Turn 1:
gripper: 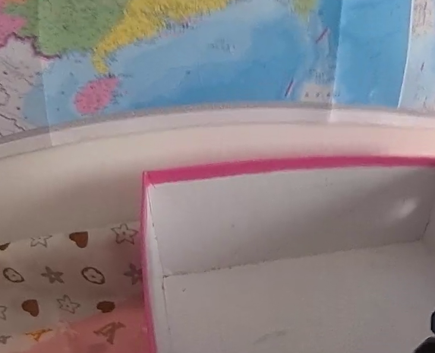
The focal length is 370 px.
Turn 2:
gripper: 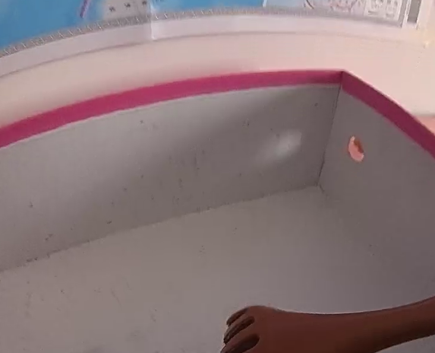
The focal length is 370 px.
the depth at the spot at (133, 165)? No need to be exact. about 23 cm
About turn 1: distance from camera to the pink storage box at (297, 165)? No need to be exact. about 30 cm
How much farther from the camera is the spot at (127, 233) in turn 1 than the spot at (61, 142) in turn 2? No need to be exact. 11 cm
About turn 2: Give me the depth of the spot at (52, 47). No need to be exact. about 20 cm
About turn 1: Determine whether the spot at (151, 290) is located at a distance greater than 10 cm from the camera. yep
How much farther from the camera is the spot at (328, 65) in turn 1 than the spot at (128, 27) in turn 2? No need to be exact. 9 cm
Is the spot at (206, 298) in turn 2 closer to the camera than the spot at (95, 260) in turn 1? yep
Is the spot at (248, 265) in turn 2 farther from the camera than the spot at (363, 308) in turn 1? nope
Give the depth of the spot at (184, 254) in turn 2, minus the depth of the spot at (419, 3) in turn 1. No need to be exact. -5 cm
